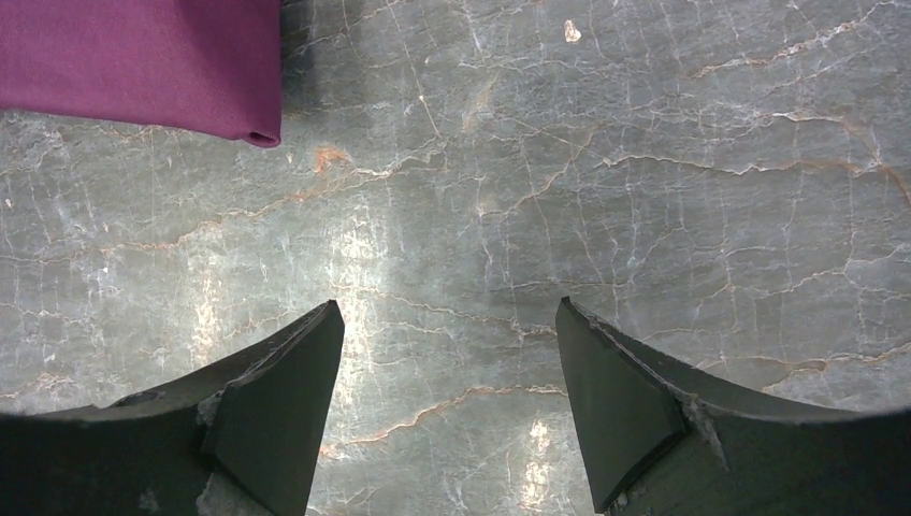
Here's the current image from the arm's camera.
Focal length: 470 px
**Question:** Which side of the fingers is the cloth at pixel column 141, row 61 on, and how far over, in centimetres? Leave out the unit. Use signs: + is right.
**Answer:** -10.9

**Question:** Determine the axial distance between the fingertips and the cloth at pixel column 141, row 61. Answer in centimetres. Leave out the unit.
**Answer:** 7.6

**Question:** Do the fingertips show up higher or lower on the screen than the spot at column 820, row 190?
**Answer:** lower

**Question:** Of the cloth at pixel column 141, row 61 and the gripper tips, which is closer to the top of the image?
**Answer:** the cloth at pixel column 141, row 61

